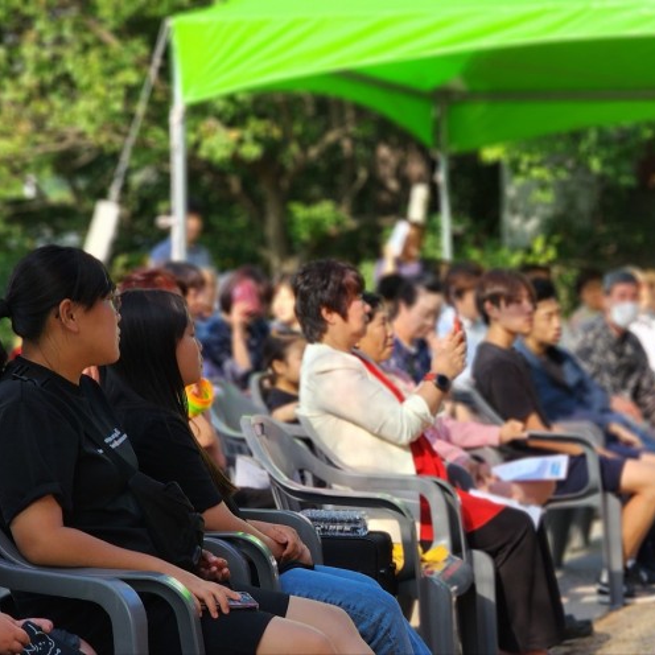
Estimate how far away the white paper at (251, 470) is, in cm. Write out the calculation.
Edges: (232, 478), (269, 478)
Physical span ≈ 12.7 cm
Span in pixels = 269 - 232 = 37 px
Focal length ≈ 1580 px
Distance from the camera = focal length * physical span / span in pixels = 1580 * 12.7 / 37 = 542.3 cm
